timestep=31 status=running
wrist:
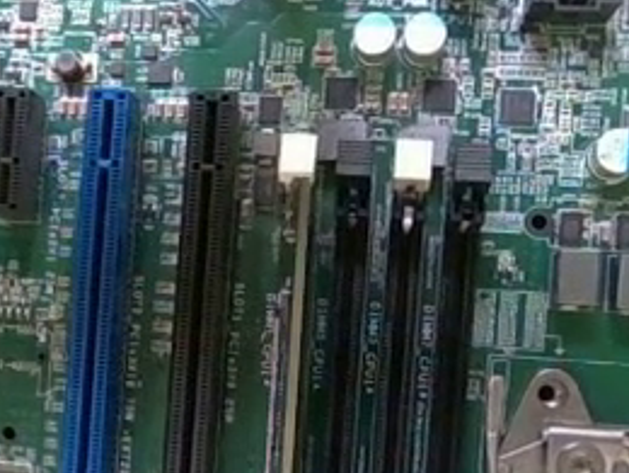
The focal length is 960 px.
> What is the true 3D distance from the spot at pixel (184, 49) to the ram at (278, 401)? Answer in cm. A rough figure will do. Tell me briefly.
My estimate is 7 centimetres.
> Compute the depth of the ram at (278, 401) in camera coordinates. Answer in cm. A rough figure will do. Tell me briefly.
I'd say 19 centimetres.
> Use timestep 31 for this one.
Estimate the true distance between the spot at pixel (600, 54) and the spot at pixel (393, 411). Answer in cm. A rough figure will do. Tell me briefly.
Straight line: 8 centimetres.
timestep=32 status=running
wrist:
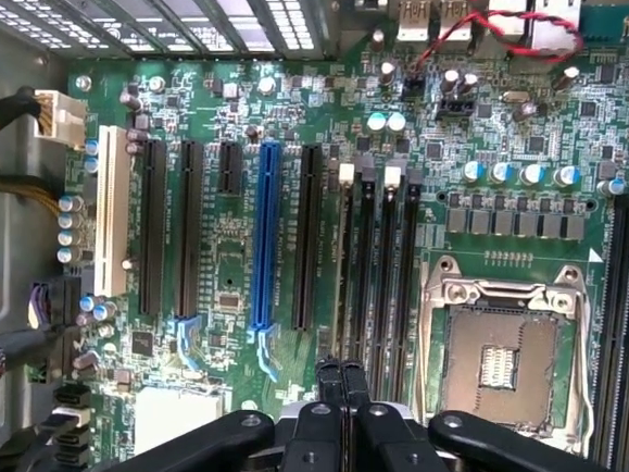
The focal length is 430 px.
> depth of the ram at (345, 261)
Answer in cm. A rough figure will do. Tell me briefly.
Roughly 21 centimetres.
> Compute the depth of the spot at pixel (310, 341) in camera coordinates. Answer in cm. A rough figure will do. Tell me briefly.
That's 22 centimetres.
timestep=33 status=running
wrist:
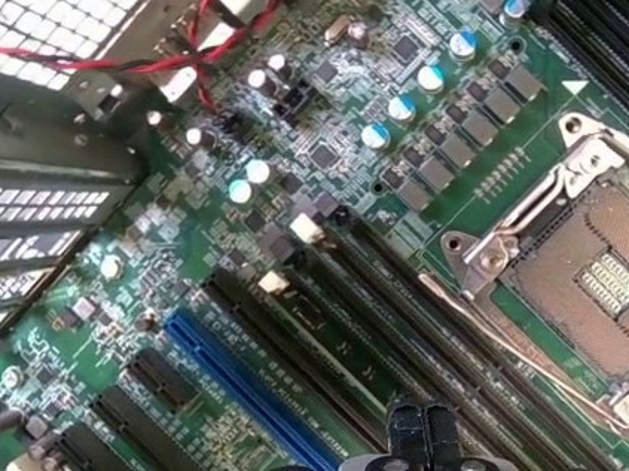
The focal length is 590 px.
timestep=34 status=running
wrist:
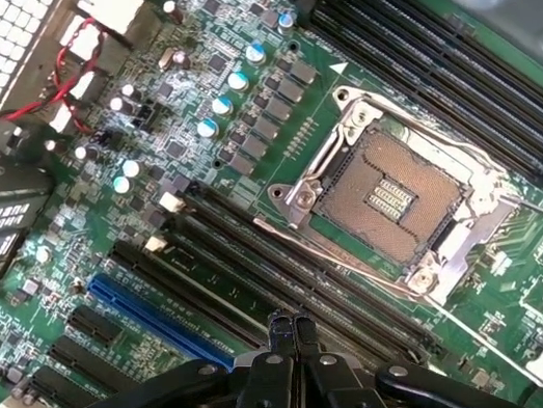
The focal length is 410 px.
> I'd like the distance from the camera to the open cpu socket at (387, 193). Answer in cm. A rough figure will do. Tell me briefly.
Depth: 20 centimetres.
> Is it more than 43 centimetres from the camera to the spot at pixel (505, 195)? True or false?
false
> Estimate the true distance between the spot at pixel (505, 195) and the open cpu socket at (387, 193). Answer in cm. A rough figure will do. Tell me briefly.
Roughly 5 centimetres.
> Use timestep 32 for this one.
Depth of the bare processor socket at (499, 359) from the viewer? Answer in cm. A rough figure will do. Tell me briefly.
Somewhere near 20 centimetres.
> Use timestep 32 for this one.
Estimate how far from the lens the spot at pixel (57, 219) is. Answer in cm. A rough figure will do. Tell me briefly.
23 centimetres from the camera.
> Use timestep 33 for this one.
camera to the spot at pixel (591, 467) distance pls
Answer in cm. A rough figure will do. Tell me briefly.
It's about 19 centimetres away.
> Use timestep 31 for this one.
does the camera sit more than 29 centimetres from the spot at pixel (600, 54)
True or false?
false
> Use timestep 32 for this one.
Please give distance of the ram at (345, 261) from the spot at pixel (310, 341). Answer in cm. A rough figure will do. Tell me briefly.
Somewhere around 5 centimetres.
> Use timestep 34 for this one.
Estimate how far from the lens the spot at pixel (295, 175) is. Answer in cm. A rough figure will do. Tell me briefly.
Depth: 20 centimetres.
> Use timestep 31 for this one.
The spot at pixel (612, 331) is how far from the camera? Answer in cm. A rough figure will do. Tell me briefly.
19 centimetres or so.
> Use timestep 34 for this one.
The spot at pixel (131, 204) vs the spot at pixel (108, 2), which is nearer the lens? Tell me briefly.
The spot at pixel (108, 2) is closer to the camera.
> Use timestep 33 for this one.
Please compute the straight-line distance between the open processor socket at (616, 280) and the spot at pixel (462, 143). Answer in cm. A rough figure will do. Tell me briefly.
Close to 7 centimetres.
